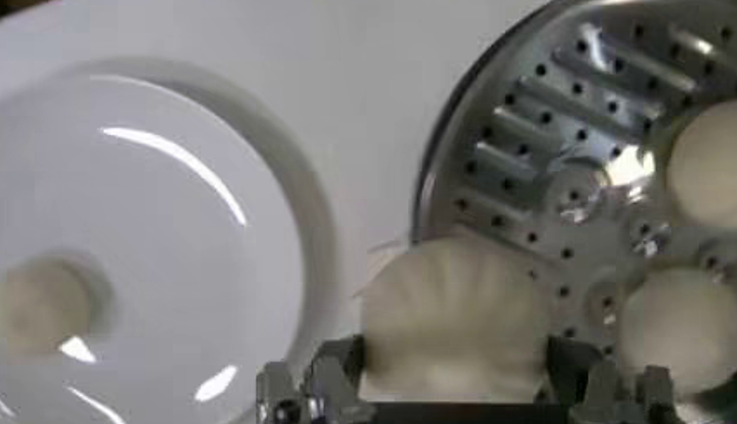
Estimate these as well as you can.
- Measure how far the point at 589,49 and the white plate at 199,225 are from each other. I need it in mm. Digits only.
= 342
